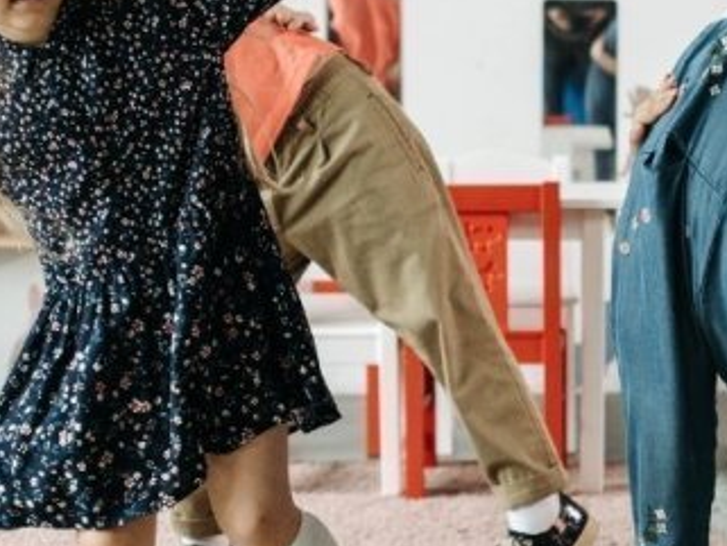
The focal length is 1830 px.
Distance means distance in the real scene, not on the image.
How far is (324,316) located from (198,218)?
1665 mm

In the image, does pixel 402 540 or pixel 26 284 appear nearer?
pixel 402 540

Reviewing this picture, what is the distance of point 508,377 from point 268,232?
0.74 m

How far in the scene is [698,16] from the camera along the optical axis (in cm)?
417

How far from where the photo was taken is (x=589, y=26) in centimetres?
420

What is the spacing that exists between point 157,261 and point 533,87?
2.62 metres

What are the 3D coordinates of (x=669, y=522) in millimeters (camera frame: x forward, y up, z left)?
(1787, -247, -301)

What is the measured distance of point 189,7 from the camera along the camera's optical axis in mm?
1708

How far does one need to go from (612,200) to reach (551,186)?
0.25m

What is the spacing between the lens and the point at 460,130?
428 cm

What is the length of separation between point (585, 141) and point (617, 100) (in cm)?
12

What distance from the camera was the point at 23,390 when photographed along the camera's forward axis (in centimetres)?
178

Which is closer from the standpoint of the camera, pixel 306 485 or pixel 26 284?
pixel 306 485

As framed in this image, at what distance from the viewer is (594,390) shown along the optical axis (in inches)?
129

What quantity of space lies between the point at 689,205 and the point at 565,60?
2539mm

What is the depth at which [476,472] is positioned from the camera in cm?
337

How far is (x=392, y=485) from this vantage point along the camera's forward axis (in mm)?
3230

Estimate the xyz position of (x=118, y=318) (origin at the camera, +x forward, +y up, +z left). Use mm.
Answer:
(1724, -41, 221)

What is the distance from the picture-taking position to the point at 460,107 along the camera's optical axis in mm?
4279

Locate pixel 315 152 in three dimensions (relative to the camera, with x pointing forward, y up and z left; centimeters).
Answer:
(245, 16, 6)
